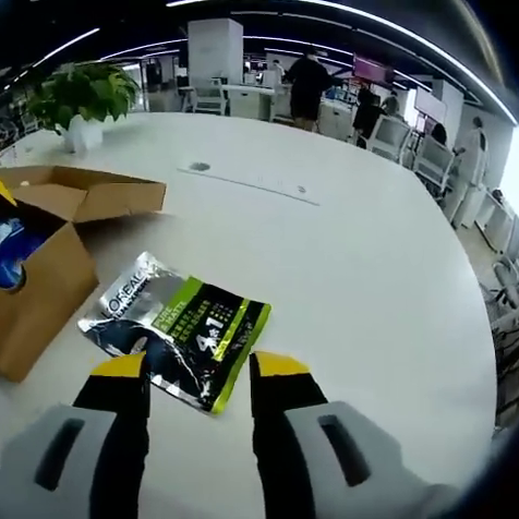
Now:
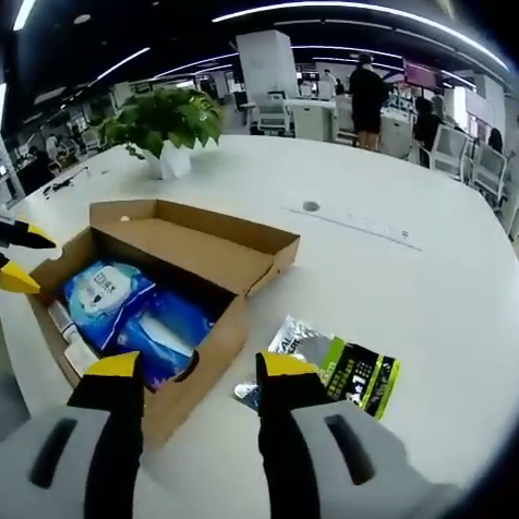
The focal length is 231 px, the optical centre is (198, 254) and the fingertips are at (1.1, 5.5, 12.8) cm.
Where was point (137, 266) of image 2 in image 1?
[20, 218]
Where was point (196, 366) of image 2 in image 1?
[26, 284]
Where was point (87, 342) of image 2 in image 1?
out of view
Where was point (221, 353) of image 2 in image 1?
[62, 282]
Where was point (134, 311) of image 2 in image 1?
[8, 252]
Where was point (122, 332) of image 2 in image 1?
out of view
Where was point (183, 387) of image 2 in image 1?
[19, 305]
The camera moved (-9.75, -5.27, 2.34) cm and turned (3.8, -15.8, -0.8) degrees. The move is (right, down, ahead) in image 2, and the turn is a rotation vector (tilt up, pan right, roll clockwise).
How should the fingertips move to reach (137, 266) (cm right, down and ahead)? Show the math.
Match in image 1: (20, 218)
Lens distortion: too large to triangulate
Estimated depth ≈ 29.7 cm
Right of the camera ≈ -8.1 cm
Down from the camera ≈ 1.6 cm
Offset = (right, down, depth) − fingertips = (-8.1, 1.6, 29.7) − (1.1, 5.5, 12.8) = (-9.2, -3.9, 16.9) cm
Between the fingers? no
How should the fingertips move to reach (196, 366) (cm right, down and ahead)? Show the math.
Match in image 1: (26, 284)
Lens distortion: too large to triangulate
Estimated depth ≈ 16.2 cm
Right of the camera ≈ -0.2 cm
Down from the camera ≈ 8.6 cm
Offset = (right, down, depth) − fingertips = (-0.2, 8.6, 16.2) − (1.1, 5.5, 12.8) = (-1.3, 3.1, 3.4) cm
Between the fingers? no
